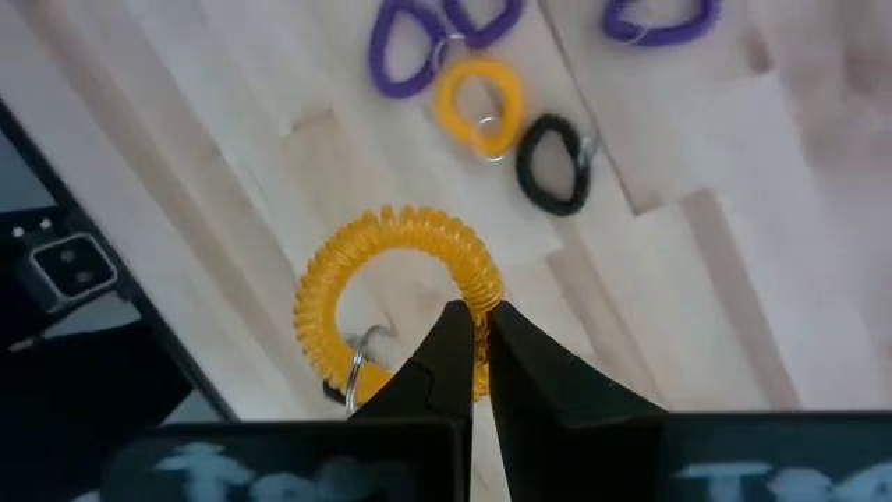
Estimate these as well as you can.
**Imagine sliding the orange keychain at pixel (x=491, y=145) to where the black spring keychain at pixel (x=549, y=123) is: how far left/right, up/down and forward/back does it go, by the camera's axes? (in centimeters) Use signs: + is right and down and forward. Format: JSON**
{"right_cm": 3.1, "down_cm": -1.0, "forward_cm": -1.3}

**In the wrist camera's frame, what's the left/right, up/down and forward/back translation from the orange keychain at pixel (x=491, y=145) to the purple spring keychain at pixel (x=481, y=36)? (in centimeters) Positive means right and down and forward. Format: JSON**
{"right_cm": -0.7, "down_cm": -5.4, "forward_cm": -2.1}

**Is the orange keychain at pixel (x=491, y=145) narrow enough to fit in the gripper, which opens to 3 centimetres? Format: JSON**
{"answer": false}

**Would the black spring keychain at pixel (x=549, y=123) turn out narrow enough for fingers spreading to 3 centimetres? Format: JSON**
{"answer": false}

